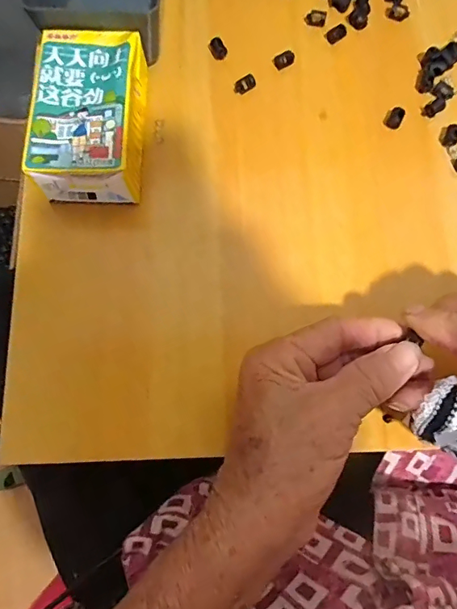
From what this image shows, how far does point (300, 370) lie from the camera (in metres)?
0.22

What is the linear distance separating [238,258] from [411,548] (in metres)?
0.20

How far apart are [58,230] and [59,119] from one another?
0.07 m

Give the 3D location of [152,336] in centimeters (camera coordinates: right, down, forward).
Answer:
(-4.9, 2.0, 28.7)

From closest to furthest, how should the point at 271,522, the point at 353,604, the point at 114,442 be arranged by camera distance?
the point at 271,522
the point at 353,604
the point at 114,442

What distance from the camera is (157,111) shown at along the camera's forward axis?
1.070 feet

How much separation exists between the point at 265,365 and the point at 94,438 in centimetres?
11.7

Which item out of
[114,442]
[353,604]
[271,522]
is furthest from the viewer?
[114,442]

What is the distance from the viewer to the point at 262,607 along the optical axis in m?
0.25

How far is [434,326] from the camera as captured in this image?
21.4 centimetres

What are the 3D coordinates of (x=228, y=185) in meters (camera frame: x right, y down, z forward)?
(0.000, -0.082, 0.311)

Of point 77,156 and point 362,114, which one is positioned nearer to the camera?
point 77,156

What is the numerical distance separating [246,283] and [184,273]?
4.1 centimetres

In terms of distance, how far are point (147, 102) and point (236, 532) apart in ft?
0.94

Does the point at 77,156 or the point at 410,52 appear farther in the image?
the point at 410,52

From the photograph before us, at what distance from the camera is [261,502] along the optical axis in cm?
18.7

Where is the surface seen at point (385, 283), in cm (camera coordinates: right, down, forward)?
(10.4, -1.4, 29.7)

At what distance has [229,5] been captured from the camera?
0.35 metres

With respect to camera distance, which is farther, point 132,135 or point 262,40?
point 262,40

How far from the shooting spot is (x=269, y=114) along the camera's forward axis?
0.33 m

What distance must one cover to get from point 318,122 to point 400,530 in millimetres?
274

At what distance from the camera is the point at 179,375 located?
28.1 centimetres

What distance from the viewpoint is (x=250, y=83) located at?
1.083 ft
